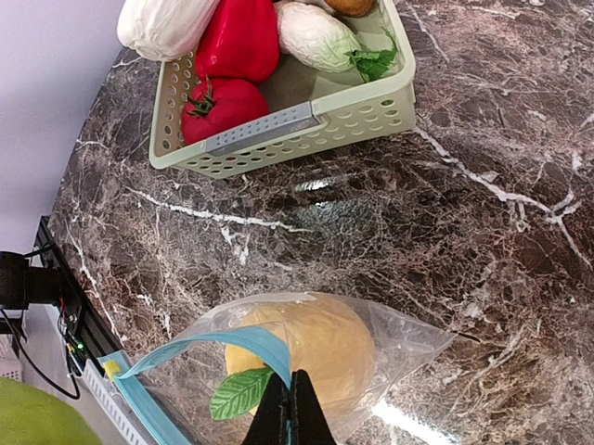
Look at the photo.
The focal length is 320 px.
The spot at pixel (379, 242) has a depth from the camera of 22.9 centimeters.
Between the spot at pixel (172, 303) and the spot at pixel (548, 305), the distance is 33.9 centimeters.
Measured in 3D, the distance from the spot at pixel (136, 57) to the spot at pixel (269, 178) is 39.6 centimeters.
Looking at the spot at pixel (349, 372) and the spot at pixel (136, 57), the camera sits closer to the spot at pixel (349, 372).
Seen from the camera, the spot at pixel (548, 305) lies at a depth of 16.3 centimeters.
